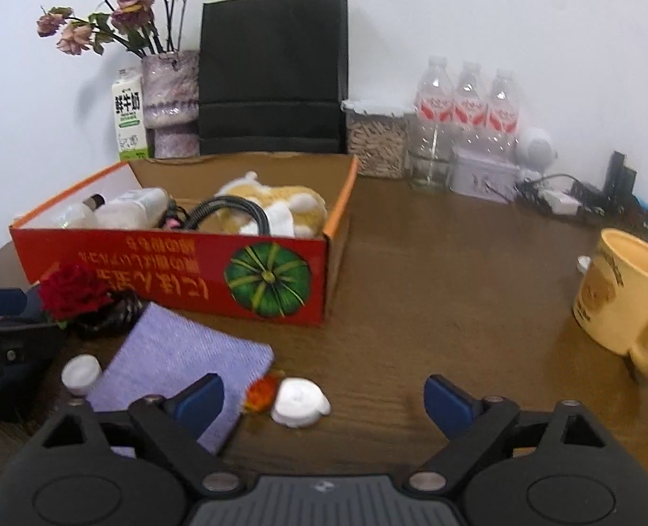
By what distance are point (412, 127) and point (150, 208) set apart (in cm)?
40.5

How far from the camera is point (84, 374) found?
0.18 m

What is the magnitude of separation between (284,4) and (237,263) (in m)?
0.48

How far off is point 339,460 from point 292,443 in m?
0.03

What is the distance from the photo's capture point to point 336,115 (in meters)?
0.53

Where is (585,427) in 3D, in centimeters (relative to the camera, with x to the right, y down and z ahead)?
(6.8, 4.1, 6.5)

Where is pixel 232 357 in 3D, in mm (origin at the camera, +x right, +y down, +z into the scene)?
(-58, 59, 210)

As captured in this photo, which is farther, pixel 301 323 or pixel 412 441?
pixel 301 323

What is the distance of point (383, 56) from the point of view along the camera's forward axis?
22.21 inches

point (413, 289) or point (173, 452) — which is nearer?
point (173, 452)

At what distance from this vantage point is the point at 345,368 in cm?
21.3

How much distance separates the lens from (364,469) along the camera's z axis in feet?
0.50

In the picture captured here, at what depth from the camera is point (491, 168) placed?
496 millimetres

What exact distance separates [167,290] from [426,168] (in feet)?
1.40

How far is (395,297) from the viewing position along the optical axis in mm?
280

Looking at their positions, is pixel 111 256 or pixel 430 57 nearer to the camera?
pixel 111 256

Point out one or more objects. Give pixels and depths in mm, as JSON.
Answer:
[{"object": "yellow mug", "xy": [627, 294], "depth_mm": 196}, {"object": "small white cap", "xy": [82, 372], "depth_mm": 184}, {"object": "white roll", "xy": [299, 400], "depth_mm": 178}, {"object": "red cardboard box", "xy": [173, 265], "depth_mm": 233}, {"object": "purple cloth", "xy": [183, 360], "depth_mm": 206}, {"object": "milk carton", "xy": [129, 115], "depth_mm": 606}]

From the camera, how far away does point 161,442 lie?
64 mm
